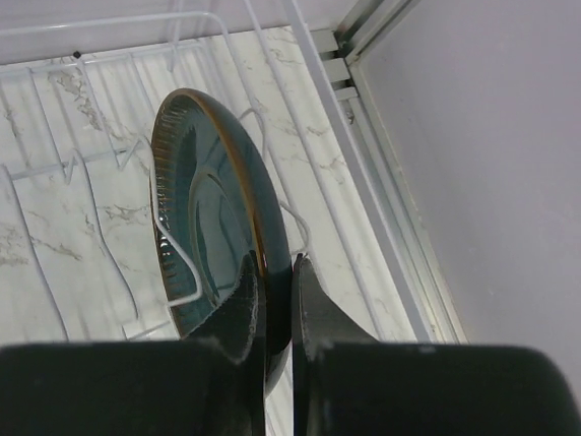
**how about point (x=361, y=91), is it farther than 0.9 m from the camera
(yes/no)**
no

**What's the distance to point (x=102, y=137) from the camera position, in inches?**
10.2 in

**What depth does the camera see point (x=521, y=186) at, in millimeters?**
295 mm

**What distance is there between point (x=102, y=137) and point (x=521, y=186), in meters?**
0.301 m

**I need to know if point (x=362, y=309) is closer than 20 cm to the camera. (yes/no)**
no

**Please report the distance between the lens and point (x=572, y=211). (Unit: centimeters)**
27.0 cm

